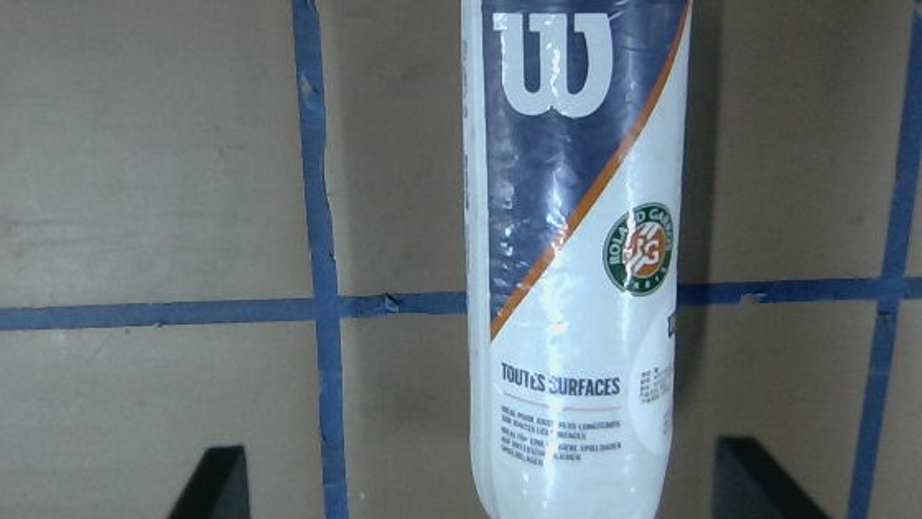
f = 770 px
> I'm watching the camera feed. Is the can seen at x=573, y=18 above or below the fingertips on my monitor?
In the image, the can seen at x=573, y=18 is above the fingertips.
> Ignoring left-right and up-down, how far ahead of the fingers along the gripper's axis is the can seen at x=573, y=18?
0.070 m.
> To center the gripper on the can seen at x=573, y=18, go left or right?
That's right.
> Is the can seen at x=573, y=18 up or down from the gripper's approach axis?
Shift up.
